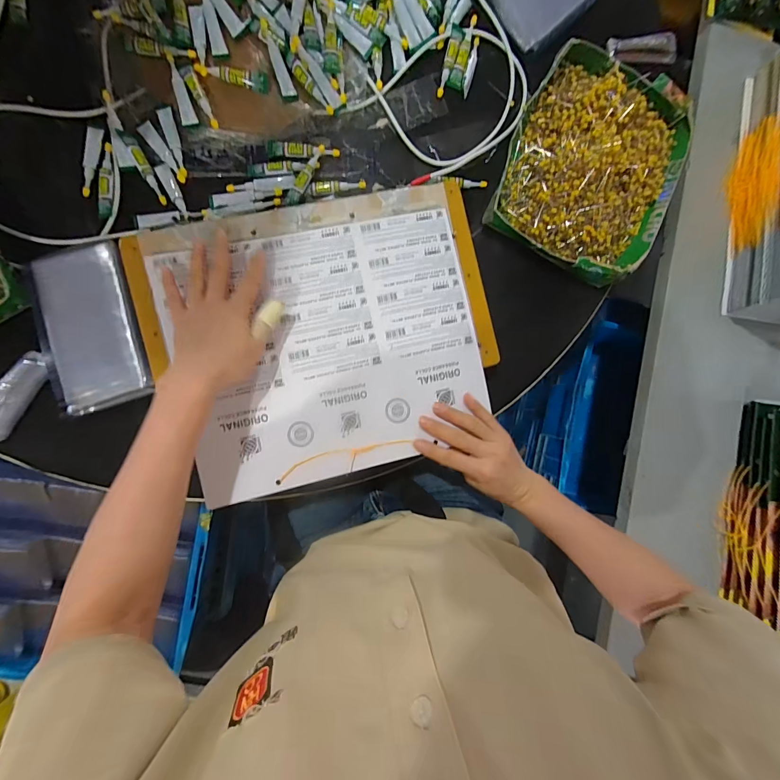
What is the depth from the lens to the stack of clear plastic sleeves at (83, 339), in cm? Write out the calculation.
Opposite edges: (67, 249), (108, 408)
Real size parallel to the image plane ~ 17.0 cm
Apparent size = sqrt((108 - 67)**2 + (408 - 249)**2) = 164 px
Focal length ~ 360 px
Depth = focal length * real size / apparent size = 360 * 17.0 / 164 = 37.3 cm
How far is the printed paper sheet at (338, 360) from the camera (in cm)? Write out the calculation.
Opposite edges: (165, 346), (463, 272)
Real size parallel to the image plane ~ 33.5 cm
Apparent size = sqrt((463 - 165)**2 + (346 - 272)**2) = 307 px
Depth = focal length * real size / apparent size = 360 * 33.5 / 307 = 39.3 cm
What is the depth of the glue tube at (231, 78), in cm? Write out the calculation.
Opposite edges: (195, 70), (269, 84)
Real size parallel to the image plane ~ 8.3 cm
Apparent size = sqrt((269 - 195)**2 + (84 - 70)**2) = 75 px
Depth = focal length * real size / apparent size = 360 * 8.3 / 75 = 39.8 cm
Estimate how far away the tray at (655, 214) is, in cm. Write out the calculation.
Opposite edges: (640, 75), (548, 260)
Real size parallel to the image plane ~ 25.4 cm
Apparent size = sqrt((640 - 548)**2 + (260 - 75)**2) = 207 px
Depth = focal length * real size / apparent size = 360 * 25.4 / 207 = 44.2 cm
